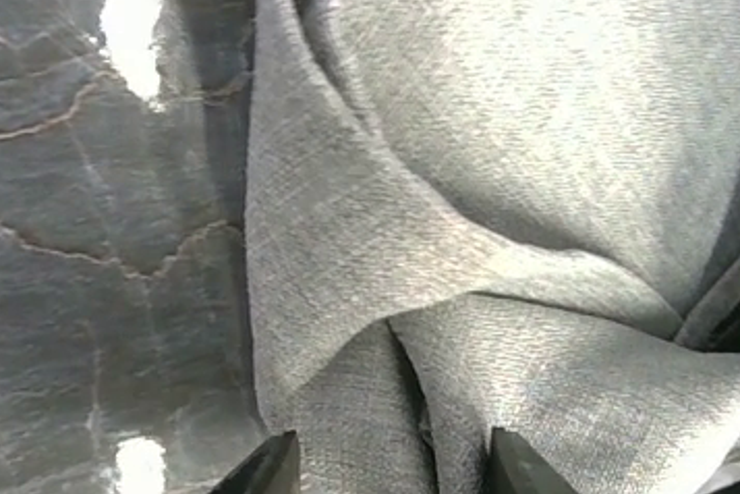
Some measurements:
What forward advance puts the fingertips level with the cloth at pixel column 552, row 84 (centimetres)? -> 5.5
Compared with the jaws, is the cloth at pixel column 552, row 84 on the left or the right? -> right
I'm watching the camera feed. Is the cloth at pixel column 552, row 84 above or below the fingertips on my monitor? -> above
